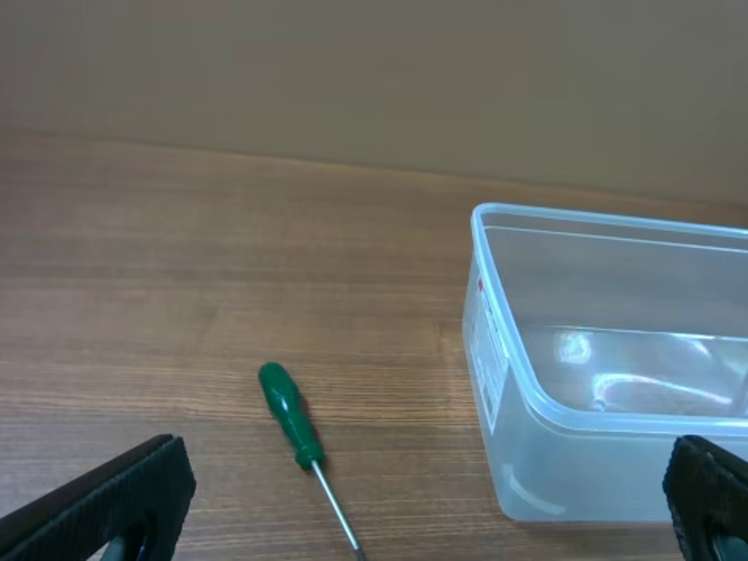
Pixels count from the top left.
If the image centre were the origin and the x-axis pointed left, would the container @ 658,329's x value be positive or negative?
Answer:
negative
If a plan requires the green screwdriver @ 284,398 to be right of the gripper in the camera view, is that requirement met?
Answer:
no
Were the green screwdriver @ 284,398 dragged directly away from the gripper, would it drift right or left in this view?
Answer:
left
